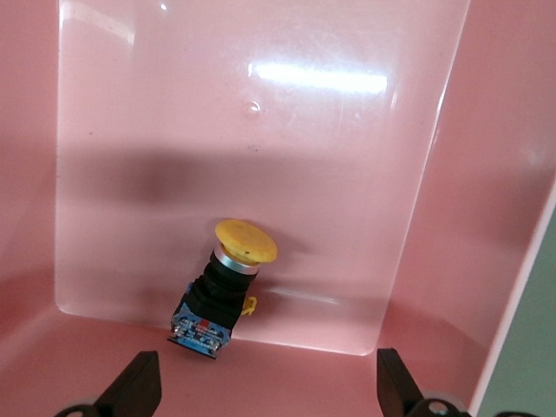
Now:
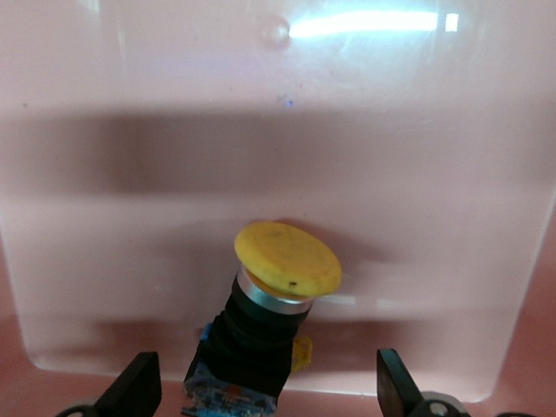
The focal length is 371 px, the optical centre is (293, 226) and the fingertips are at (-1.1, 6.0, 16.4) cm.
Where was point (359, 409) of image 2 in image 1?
[285, 354]
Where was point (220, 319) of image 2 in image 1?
[199, 279]
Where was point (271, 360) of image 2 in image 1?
[230, 304]
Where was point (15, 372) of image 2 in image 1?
[44, 314]
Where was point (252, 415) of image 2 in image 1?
[214, 343]
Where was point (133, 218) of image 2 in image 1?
[150, 213]
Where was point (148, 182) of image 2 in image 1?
[164, 192]
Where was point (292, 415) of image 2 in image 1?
[240, 354]
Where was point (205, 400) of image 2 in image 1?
[185, 330]
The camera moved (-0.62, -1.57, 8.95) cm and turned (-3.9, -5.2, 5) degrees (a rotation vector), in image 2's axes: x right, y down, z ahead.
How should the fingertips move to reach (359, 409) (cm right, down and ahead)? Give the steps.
Match in image 1: (285, 354)
Lens distortion: small
Corrected for the turn = (285, 354) rotated by (3.9, 5.2, -5) degrees = (328, 326)
Shift in y = 326 − 409 = -83 px
Pixels from centre = 326 − 226 = 100 px
Depth = (focal length × move down − pixels from centre × move ahead) / shift = (371 × (-1.57) − 100 × 8.95) / (-83) = (-582.47 − 895) / (-83) = -1477.47 / (-83) = 17.8 cm
Right of the camera = (x − centre x) × depth / focal length = (359 − 293) × 17.8 / 371 = 3.2 cm
Down from the camera = (y − centre y) × depth / focal length = (409 − 226) × 17.8 / 371 = 8.8 cm
From the fingertips = (right, down, depth) − fingertips = (3.2, 8.8, 17.8) − (-1.1, 6.0, 16.4) = (4.3, 2.8, 1.4) cm
Between the fingers? no
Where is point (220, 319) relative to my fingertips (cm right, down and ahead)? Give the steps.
Match in image 1: (199, 279)
Lens distortion: small
Corrected for the turn = (199, 279) rotated by (3.9, 5.2, -5) degrees = (238, 259)
Shift in y = 259 − 319 = -60 px
Pixels from centre = 259 − 226 = 33 px
Depth = (focal length × move down − pixels from centre × move ahead) / shift = (371 × (-1.57) − 33 × 8.95) / (-60) = (-582.47 − 295.35) / (-60) = -877.82 / (-60) = 14.6 cm
Right of the camera = (x − centre x) × depth / focal length = (220 − 293) × 14.6 / 371 = -2.9 cm
Down from the camera = (y − centre y) × depth / focal length = (319 − 226) × 14.6 / 371 = 3.7 cm
From the fingertips = (right, down, depth) − fingertips = (-2.9, 3.7, 14.6) − (-1.1, 6.0, 16.4) = (-1.8, -2.3, -1.8) cm
Between the fingers? no
